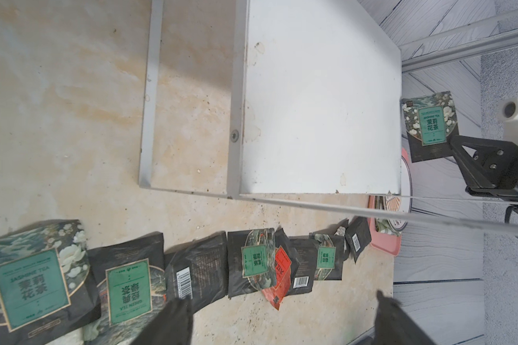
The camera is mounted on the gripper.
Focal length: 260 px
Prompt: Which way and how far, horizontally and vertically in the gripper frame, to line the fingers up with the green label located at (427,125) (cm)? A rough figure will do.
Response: You'd move 22 cm right and 4 cm down.

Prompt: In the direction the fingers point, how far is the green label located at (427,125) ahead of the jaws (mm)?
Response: 288 mm from the fingertips.

